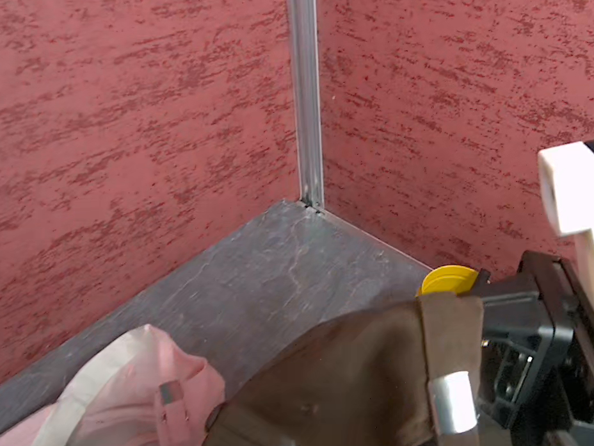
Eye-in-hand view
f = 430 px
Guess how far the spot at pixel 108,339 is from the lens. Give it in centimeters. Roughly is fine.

Approx. 67 centimeters.

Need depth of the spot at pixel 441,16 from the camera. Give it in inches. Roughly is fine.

Approx. 22 inches.

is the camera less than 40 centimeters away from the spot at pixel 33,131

No.

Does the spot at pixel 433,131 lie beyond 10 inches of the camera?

Yes.

